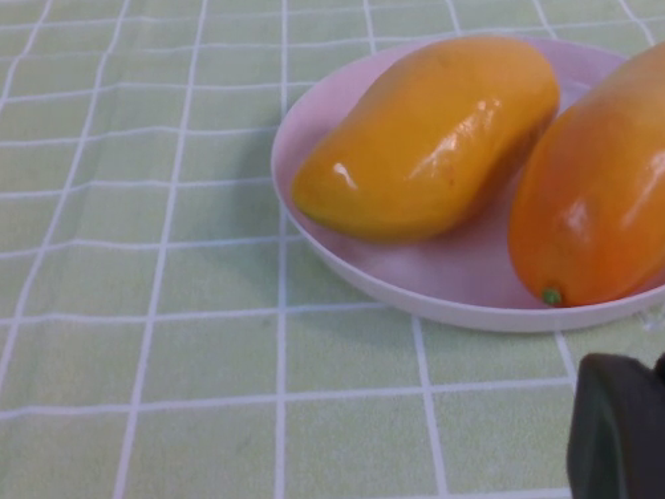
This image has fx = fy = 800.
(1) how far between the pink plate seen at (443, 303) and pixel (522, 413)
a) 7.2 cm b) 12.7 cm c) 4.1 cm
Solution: c
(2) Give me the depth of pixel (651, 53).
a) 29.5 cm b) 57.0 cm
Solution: a
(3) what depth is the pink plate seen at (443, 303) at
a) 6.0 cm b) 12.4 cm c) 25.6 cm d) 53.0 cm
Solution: c
